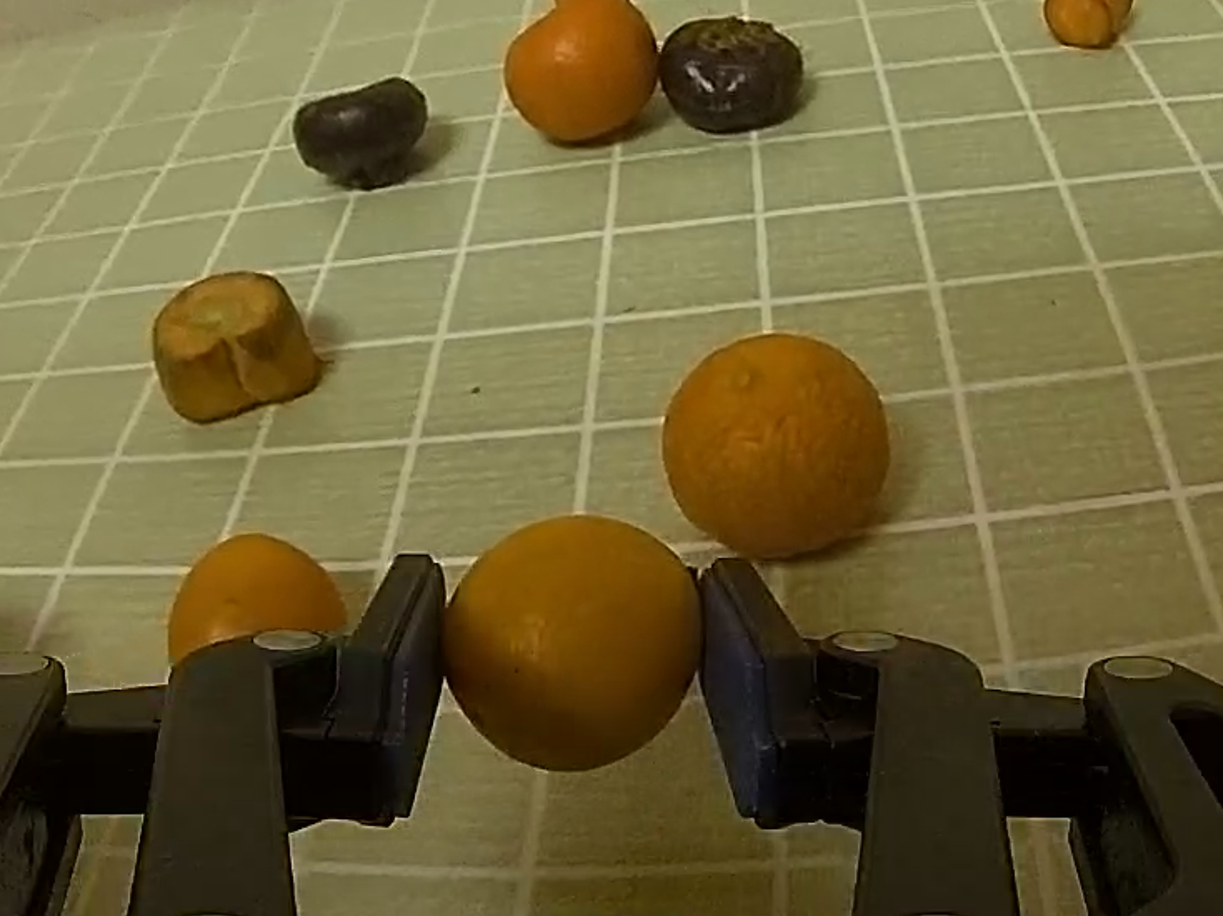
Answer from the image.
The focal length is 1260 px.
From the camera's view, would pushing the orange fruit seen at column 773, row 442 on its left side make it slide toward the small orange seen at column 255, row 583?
no
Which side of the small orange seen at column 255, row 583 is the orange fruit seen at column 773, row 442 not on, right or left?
left
